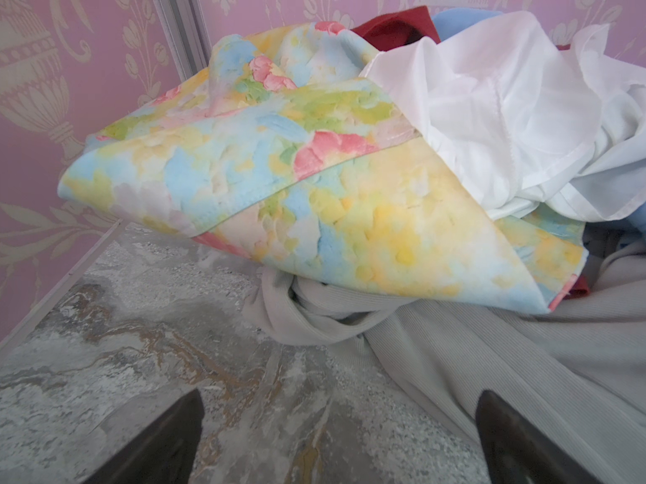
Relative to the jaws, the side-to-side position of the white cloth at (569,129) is 136mm to the right.
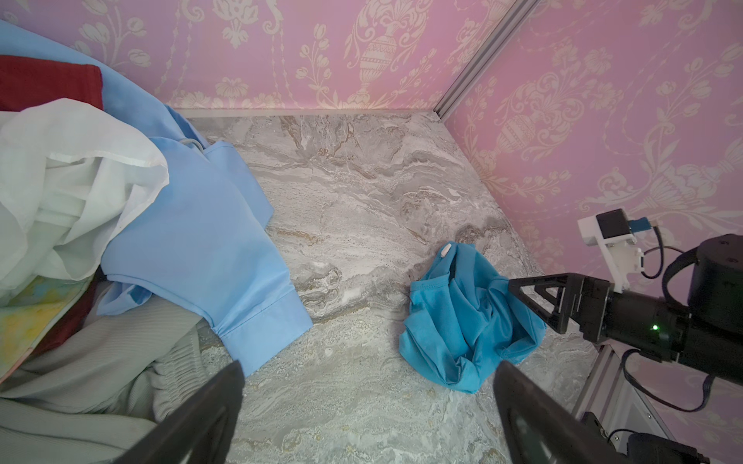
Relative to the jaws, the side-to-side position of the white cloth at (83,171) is 253mm to the left.
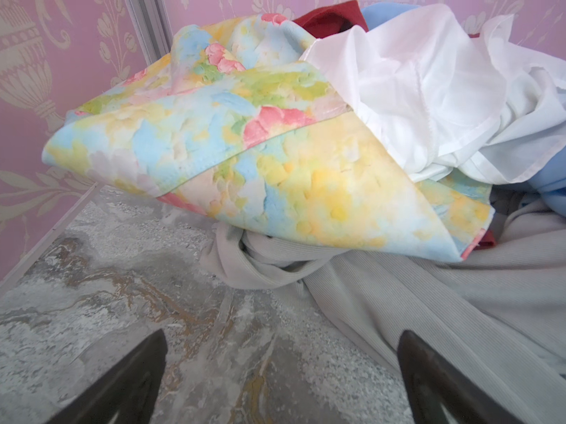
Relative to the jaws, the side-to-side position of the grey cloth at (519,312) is 118mm to the right.
